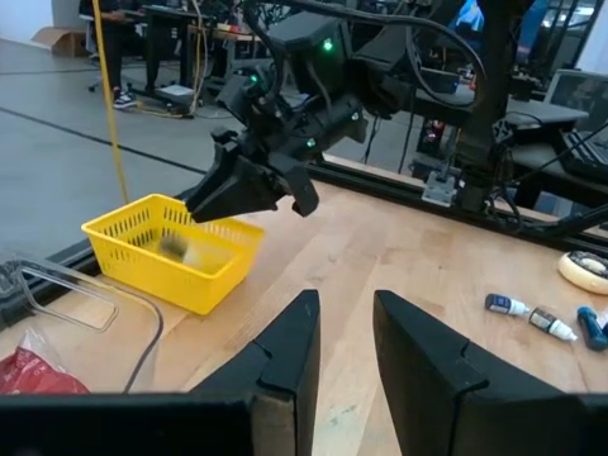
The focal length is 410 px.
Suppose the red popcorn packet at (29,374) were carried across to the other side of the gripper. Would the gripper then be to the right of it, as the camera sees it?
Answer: No
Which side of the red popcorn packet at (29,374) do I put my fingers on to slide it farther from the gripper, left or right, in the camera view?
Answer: Right
